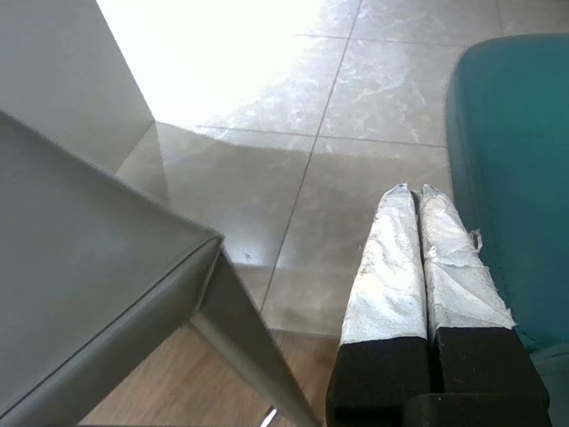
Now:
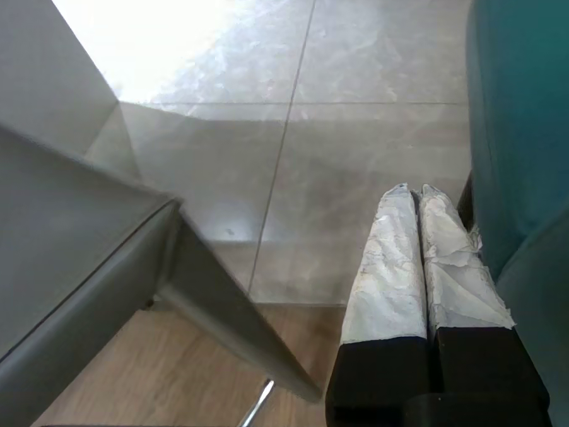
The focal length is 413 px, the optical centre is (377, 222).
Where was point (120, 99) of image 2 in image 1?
[156, 119]
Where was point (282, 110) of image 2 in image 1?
[308, 142]
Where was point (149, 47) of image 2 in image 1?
[189, 74]
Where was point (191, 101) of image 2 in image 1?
[223, 126]
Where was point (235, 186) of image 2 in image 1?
[256, 211]
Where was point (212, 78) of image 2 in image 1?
[245, 106]
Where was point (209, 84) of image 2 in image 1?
[242, 111]
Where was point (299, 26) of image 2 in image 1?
[331, 64]
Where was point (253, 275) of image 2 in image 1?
[265, 300]
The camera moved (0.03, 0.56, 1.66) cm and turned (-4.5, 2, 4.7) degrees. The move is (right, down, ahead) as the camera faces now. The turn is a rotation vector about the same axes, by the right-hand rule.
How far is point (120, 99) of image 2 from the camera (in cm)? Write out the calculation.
In image 1: (156, 119)
Lens distortion: small
Corrected for the turn = (156, 119) rotated by (4.5, -2, -4.7) degrees = (123, 101)
Disparity in x = 123 − 120 = 3 px, too small to triangulate
Estimated depth ≈ 113.7 cm
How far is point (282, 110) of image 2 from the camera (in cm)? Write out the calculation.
In image 1: (308, 142)
Lens distortion: small
Corrected for the turn = (308, 142) rotated by (4.5, -2, -4.7) degrees = (284, 114)
Disparity in y = 114 − 110 = 4 px, too small to triangulate
Estimated depth ≈ 110.7 cm
